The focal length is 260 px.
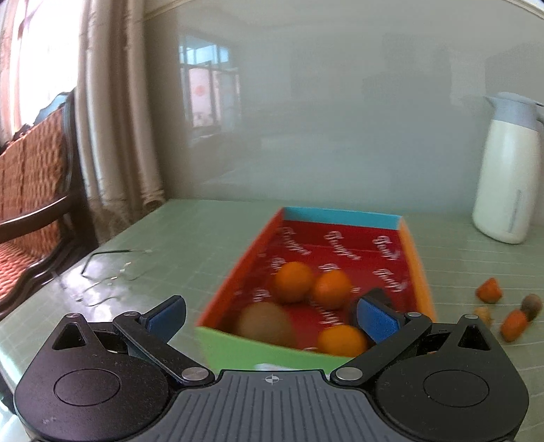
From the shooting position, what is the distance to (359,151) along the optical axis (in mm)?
501

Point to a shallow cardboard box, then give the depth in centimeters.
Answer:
(418, 270), 21.7 centimeters

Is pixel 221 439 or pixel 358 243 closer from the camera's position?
pixel 221 439

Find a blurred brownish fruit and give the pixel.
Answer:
(267, 324)

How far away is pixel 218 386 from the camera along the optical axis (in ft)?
0.178

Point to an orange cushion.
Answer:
[27,203]

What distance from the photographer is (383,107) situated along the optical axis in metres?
0.451

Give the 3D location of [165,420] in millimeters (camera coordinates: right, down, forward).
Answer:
(-23, 41, 40)

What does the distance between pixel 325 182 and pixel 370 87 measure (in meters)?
0.224

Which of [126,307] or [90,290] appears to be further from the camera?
[90,290]

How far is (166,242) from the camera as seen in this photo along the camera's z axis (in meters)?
0.417

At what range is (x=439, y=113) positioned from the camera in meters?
0.413

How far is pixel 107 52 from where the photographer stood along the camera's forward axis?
45.4cm

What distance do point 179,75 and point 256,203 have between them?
382 millimetres

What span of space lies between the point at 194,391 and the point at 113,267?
1.205ft

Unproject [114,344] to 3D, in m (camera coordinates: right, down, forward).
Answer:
(-0.060, 0.046, 0.078)

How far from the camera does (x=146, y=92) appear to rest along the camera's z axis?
54.8 cm

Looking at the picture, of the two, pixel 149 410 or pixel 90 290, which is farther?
pixel 90 290

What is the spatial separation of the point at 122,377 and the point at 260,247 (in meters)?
0.243

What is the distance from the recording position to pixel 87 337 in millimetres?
66
